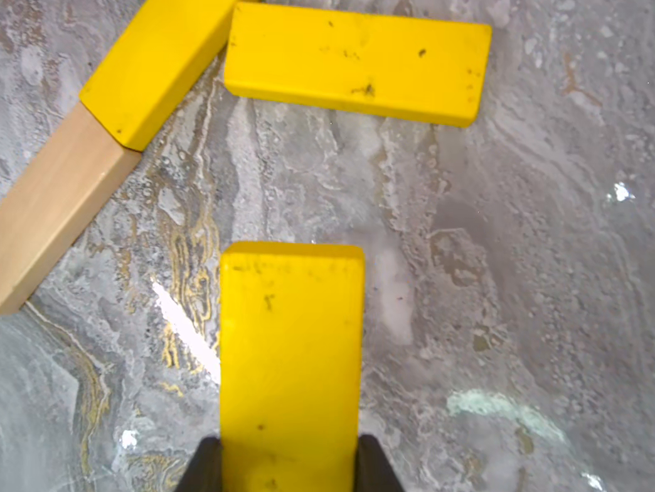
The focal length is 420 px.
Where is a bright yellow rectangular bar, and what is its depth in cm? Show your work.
Pixel: (293, 289)
Edge pixels: (221, 423), (357, 424)
Size in the image = √((357 - 221)² + (424 - 423)²) = 136 px
Real size ≈ 2.9 cm
Depth = focal length · real size / size in the image = 420 · 2.9 / 136 = 9.0 cm
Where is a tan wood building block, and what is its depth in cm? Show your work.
Pixel: (79, 169)
Edge pixels: (11, 190), (74, 241)
Size in the image = √((74 - 11)² + (241 - 190)²) = 81 px
Real size ≈ 3.2 cm
Depth = focal length · real size / size in the image = 420 · 3.2 / 81 = 16.6 cm
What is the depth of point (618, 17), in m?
0.144
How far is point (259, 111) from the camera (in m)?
0.170
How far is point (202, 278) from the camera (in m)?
0.174
